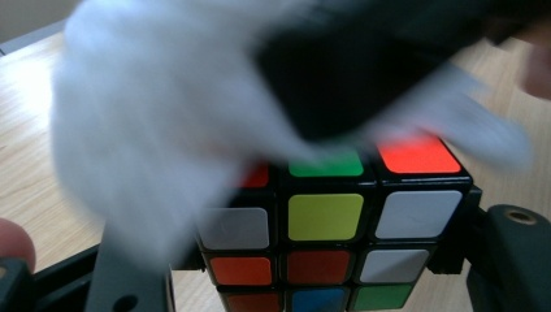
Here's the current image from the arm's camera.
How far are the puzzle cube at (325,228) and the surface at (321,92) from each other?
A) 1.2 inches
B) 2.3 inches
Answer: A
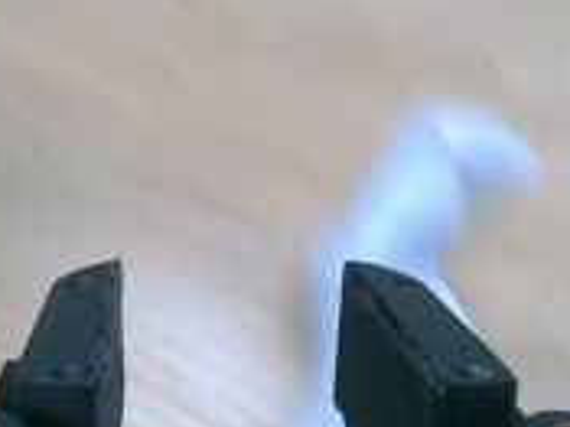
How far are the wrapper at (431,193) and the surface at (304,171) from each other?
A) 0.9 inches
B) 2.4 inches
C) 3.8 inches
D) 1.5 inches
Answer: D
